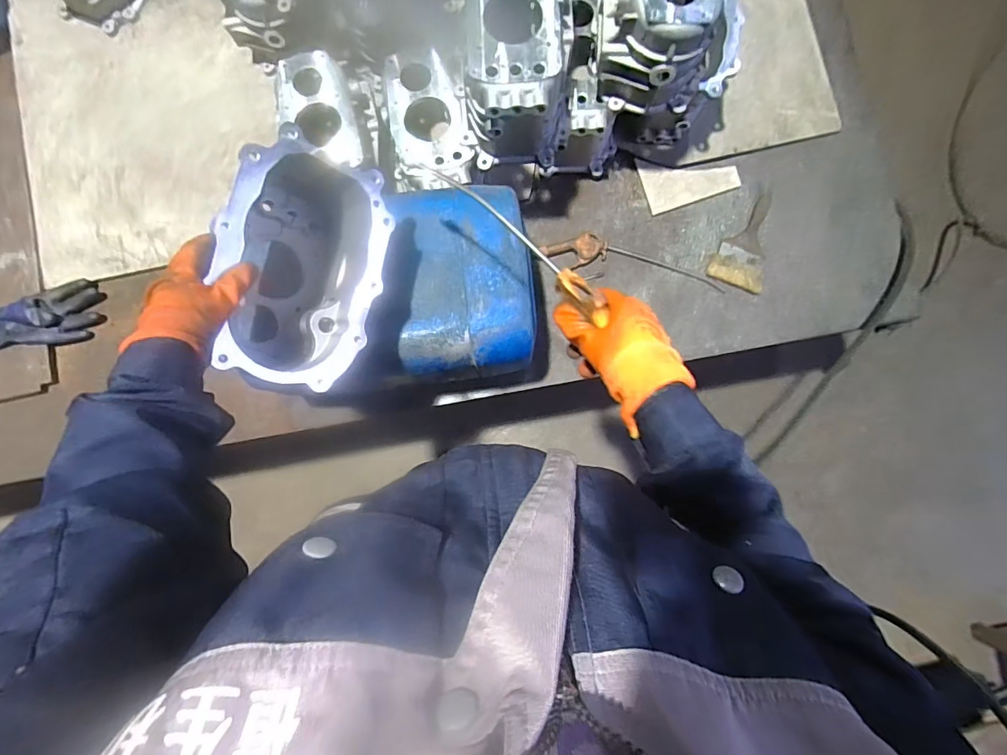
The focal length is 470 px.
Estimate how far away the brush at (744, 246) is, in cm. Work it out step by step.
Edge pixels: (765, 188), (755, 295)
Real size across the line of sight ≈ 21.2 cm
Size in the image = √((765 - 755)² + (295 - 188)²) = 107 px
Distance from the camera = focal length × real size / size in the image = 470 × 21.2 / 107 = 93.1 cm
